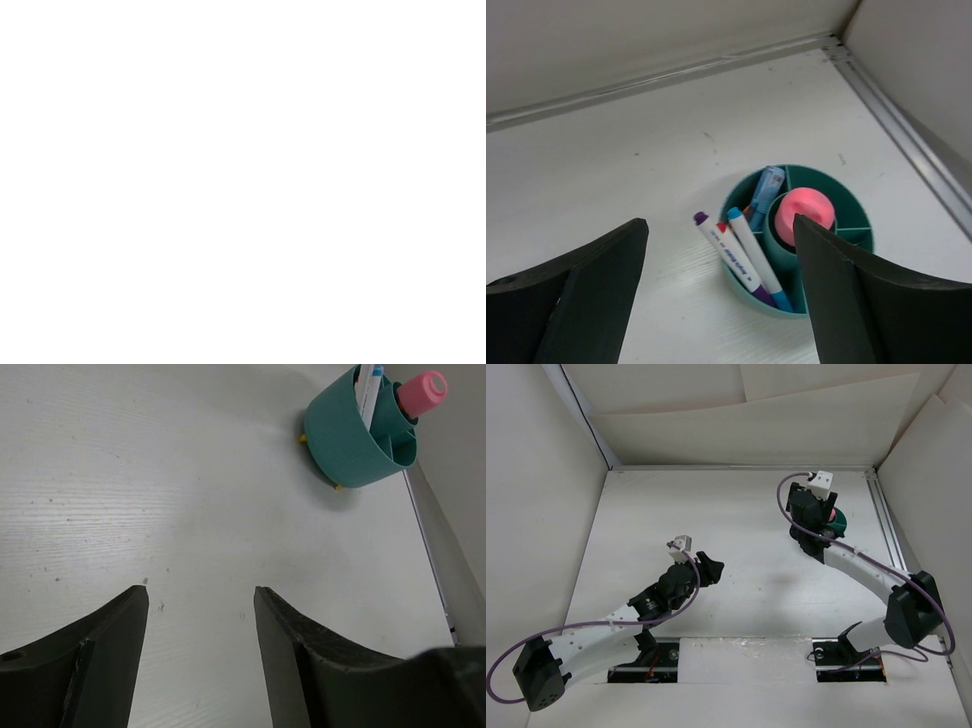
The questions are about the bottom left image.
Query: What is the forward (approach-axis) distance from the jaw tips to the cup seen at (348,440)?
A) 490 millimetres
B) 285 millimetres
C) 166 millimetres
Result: B)
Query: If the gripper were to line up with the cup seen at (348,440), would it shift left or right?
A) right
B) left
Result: A)
